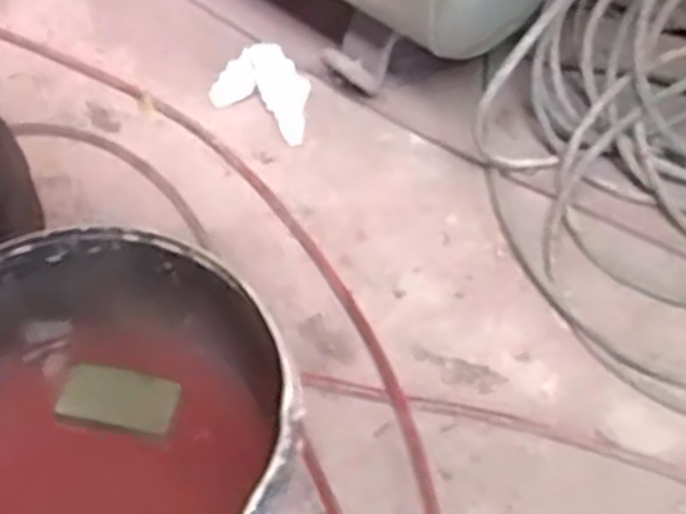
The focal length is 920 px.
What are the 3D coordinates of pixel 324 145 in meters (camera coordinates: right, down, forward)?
(-0.028, -0.153, 1.260)

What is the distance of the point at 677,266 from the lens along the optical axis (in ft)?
3.840

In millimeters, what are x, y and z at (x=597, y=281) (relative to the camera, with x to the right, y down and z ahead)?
(314, 31, 1159)

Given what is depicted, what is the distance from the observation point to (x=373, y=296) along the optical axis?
110.7 centimetres

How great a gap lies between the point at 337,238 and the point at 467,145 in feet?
0.711

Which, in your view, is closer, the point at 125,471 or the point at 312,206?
the point at 125,471

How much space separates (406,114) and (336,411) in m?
0.454

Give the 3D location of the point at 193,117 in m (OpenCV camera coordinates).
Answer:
(-0.206, -0.191, 1.251)

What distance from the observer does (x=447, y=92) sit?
128.8 centimetres

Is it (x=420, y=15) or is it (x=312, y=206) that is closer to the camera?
(x=420, y=15)

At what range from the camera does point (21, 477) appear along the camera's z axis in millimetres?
800

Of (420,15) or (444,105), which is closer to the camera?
(420,15)

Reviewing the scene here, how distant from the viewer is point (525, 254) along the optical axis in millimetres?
1181

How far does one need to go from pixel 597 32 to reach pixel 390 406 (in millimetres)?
580

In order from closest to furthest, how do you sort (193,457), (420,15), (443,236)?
(193,457) < (420,15) < (443,236)

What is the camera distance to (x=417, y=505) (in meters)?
0.967

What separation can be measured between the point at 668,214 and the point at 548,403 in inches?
12.62

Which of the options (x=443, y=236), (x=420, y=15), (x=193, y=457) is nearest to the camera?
(x=193, y=457)

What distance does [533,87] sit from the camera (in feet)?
4.130

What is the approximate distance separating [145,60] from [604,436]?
80.0 centimetres

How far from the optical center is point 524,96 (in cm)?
125.8

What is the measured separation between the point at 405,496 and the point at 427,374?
0.150 metres

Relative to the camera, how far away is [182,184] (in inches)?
47.38
